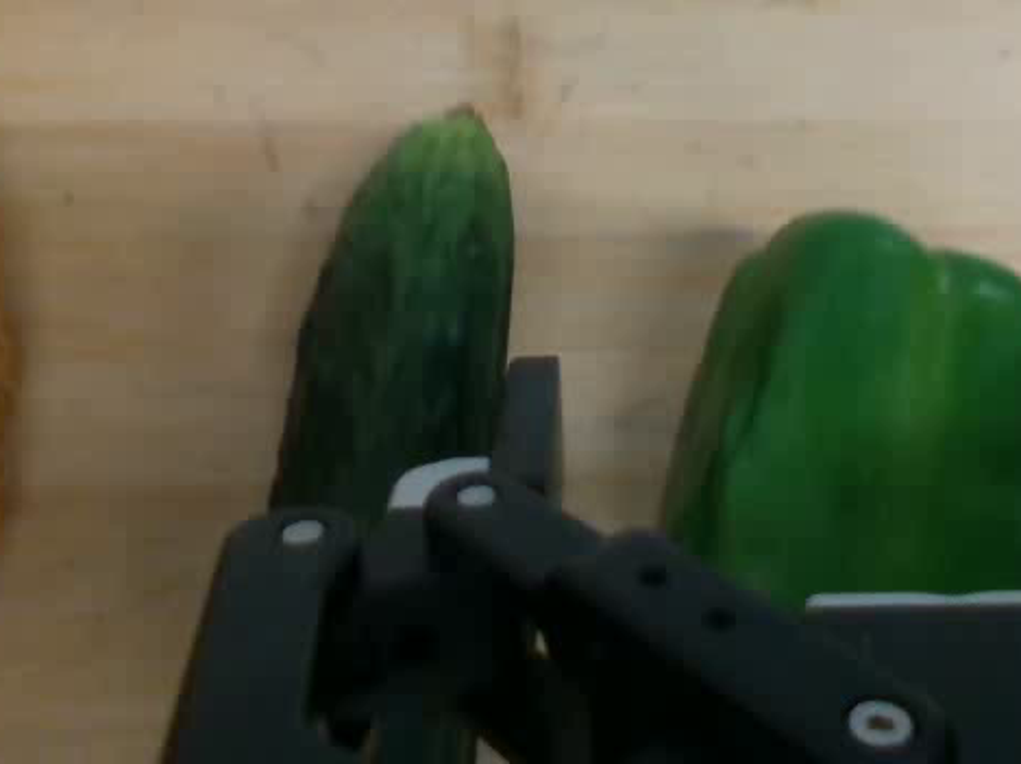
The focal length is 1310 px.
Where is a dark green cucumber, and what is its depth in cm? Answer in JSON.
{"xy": [403, 318], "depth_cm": 22.9}
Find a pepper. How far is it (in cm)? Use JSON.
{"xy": [882, 416], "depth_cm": 20.7}
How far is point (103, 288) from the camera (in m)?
0.257
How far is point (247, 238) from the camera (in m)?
0.261
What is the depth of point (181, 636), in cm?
24.1
